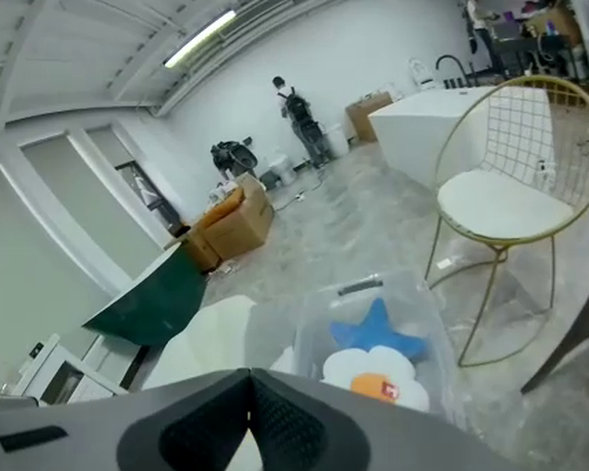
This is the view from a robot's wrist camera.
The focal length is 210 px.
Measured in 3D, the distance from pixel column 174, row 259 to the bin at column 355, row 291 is 1.54m.
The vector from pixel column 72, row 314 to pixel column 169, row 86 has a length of 4.31m.
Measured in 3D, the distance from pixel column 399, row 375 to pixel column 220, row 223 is 1.94m.
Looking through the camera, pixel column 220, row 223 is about 2.04m away.
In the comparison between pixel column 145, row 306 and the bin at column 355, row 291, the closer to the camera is the bin at column 355, row 291.
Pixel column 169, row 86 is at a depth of 3.27m.
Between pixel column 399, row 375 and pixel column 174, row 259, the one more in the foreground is pixel column 399, row 375.
